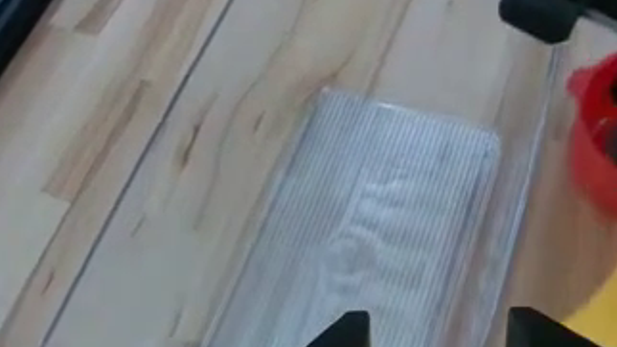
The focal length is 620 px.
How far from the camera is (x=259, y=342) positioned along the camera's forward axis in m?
0.329

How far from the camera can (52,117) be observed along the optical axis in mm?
424

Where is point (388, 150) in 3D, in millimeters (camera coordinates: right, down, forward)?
(48, -13, 372)

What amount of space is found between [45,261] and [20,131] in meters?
0.097

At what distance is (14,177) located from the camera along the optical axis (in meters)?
0.407

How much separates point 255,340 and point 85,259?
114 millimetres

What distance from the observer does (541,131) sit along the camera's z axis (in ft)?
1.184

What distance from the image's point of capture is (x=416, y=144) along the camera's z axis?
1.216ft

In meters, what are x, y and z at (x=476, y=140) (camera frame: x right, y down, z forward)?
(0.101, -0.019, 0.365)

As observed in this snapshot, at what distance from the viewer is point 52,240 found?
1.249 feet

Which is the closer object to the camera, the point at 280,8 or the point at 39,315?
the point at 39,315

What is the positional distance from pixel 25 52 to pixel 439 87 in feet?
0.927

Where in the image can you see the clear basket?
(299, 206)

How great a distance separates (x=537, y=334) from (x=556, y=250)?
0.851ft

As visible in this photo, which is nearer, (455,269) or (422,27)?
(455,269)

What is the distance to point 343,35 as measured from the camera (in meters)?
0.419

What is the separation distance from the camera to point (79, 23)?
0.460m

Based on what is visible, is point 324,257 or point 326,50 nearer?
point 324,257
